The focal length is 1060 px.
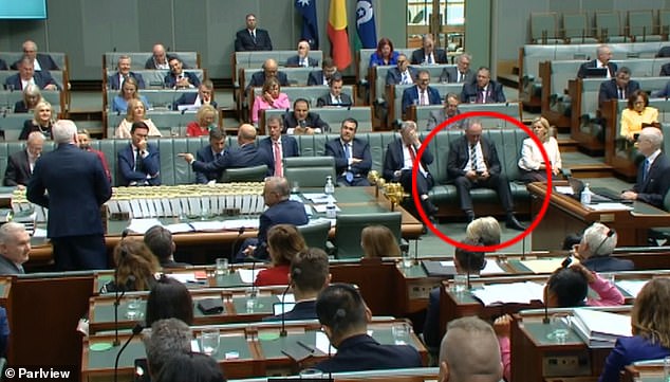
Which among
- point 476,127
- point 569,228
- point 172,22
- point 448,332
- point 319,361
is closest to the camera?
point 448,332

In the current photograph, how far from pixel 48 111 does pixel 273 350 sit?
6.66 metres

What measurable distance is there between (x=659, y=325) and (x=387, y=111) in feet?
30.5

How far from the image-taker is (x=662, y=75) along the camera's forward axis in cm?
1377

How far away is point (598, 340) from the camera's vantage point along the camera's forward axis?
13.9ft

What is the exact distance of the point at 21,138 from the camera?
1045 centimetres

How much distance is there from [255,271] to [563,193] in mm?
3594

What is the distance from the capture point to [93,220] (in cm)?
696

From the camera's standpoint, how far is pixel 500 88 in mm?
12930

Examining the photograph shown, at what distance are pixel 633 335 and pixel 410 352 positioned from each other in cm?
84

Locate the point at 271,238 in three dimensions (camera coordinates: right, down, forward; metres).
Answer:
(-0.35, 0.26, 5.73)

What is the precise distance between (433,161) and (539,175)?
3.45 ft

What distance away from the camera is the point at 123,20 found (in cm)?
1691

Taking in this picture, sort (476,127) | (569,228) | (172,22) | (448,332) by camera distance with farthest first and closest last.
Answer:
(172,22) → (476,127) → (569,228) → (448,332)

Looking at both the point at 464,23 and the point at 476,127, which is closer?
the point at 476,127

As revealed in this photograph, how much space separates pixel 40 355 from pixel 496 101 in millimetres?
8133

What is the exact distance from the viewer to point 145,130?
9523 mm

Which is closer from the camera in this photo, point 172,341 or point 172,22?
point 172,341

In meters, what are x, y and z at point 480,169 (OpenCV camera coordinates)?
(1.42, -0.21, 10.34)

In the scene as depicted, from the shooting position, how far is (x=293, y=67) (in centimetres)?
1441

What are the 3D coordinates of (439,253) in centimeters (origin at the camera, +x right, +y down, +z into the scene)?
(91, 55, 926)

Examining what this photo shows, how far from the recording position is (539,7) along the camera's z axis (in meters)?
18.2

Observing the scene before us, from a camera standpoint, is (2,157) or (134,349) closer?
(134,349)
